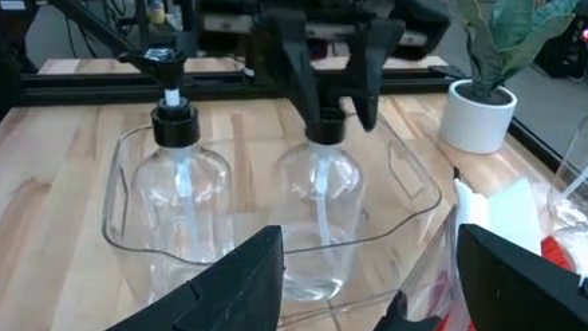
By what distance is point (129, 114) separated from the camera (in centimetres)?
66.3

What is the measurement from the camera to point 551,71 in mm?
3445

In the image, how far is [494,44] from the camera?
1.783 feet

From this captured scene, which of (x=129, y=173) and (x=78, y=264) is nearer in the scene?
(x=78, y=264)

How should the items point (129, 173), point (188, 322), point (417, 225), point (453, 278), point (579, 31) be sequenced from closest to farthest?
point (188, 322) < point (453, 278) < point (417, 225) < point (129, 173) < point (579, 31)

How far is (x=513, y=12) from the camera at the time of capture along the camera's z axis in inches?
20.97

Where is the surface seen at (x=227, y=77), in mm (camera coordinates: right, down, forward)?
(-109, -147, 746)

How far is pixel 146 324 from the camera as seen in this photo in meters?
0.06

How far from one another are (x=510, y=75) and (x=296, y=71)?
0.42 m

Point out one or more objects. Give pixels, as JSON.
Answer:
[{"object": "clear bottle", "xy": [319, 209]}]

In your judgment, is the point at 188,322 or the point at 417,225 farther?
the point at 417,225

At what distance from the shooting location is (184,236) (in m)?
0.29

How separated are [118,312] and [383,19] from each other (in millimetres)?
312

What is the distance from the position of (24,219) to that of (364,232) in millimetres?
347

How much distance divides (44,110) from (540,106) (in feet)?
10.22

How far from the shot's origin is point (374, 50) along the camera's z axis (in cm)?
29.1

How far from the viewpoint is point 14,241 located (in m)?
0.44

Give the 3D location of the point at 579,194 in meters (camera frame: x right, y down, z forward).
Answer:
(0.313, 0.032, 0.446)
